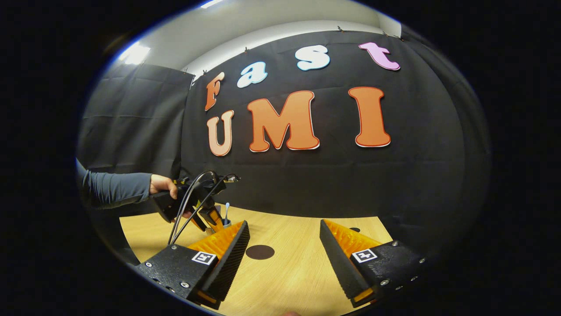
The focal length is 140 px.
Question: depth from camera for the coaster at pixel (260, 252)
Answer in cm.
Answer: It's roughly 35.0 centimeters from the lens.

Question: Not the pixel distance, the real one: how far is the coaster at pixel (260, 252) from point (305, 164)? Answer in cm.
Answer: I get 43.9 centimeters.

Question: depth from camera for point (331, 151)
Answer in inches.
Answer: I'd estimate 22.0 inches.

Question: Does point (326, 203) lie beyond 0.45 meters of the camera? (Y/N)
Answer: Y.

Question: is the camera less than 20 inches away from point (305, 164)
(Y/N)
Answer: N.

